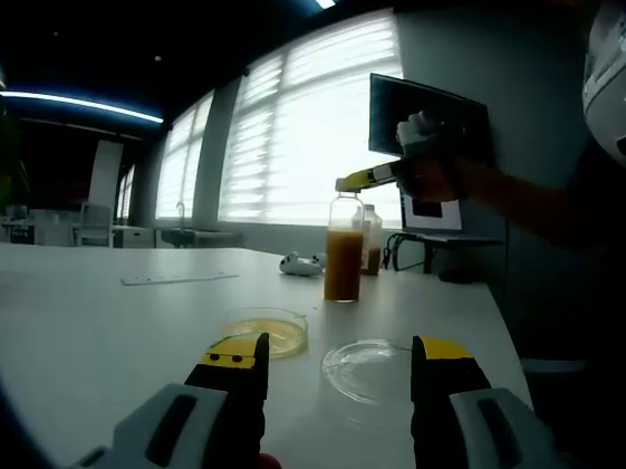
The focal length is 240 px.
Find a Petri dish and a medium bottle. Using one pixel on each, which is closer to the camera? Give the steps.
Petri dish: at (286, 326), depth: about 28.4 cm
Medium bottle: at (345, 229), depth: about 41.6 cm
Compare the depths: 28.4 < 41.6
Answer: Petri dish
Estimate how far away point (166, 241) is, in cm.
179.7
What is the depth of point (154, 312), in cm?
25.7
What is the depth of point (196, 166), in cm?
246.9
